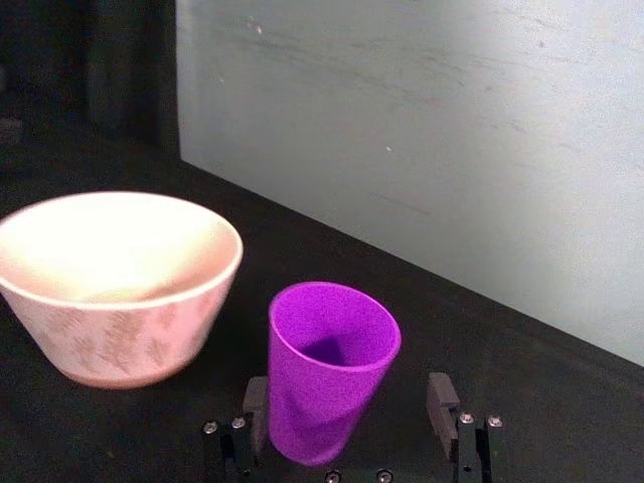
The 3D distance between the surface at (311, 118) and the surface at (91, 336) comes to 67.9 cm.
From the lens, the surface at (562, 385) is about 31.6 cm away.
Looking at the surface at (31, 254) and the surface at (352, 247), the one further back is the surface at (352, 247).
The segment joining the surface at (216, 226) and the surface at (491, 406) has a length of 23.8 cm.
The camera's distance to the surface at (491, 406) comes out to 28.7 cm.
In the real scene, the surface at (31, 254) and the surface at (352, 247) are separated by 29.6 cm, point to point.
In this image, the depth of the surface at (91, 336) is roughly 19.0 cm.
